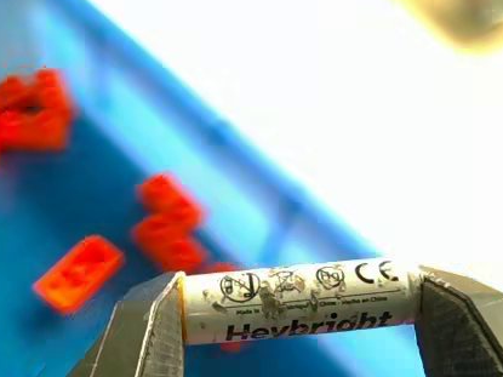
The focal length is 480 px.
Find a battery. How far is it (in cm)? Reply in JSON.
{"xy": [349, 296], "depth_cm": 9.5}
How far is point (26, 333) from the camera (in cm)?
17.6
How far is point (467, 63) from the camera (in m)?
0.300
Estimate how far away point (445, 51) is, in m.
0.303
